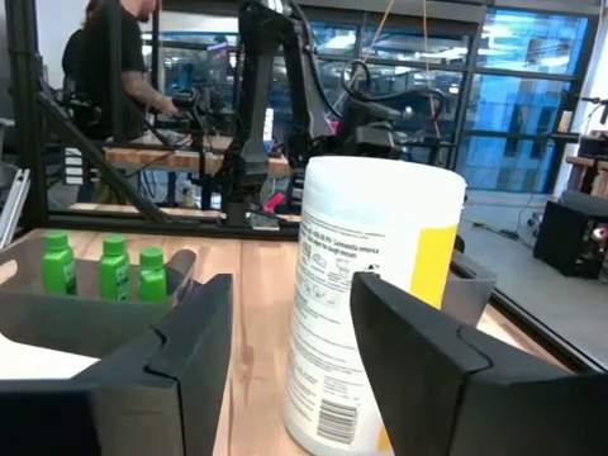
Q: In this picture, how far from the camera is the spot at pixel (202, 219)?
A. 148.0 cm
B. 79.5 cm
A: B. 79.5 cm
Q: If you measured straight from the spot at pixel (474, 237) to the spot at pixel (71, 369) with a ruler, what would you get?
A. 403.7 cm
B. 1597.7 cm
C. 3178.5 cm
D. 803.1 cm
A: A. 403.7 cm
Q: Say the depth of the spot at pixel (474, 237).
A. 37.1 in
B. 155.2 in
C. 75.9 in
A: B. 155.2 in
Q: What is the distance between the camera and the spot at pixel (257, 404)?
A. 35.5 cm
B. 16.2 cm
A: A. 35.5 cm
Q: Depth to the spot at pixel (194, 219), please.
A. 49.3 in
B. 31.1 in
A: B. 31.1 in
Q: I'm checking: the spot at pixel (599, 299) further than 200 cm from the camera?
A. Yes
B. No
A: A. Yes
